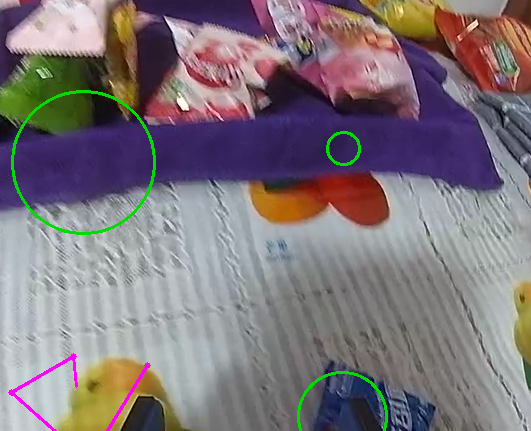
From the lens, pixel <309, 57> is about 28.7 cm away.
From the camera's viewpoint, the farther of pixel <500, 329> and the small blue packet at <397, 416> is pixel <500, 329>.
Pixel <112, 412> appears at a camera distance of 15.1 cm.
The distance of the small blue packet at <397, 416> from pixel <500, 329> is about 10.3 cm.
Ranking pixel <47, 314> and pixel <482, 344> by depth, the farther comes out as pixel <482, 344>.
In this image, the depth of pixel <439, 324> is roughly 21.0 cm.
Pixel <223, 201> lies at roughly 22.8 cm from the camera.
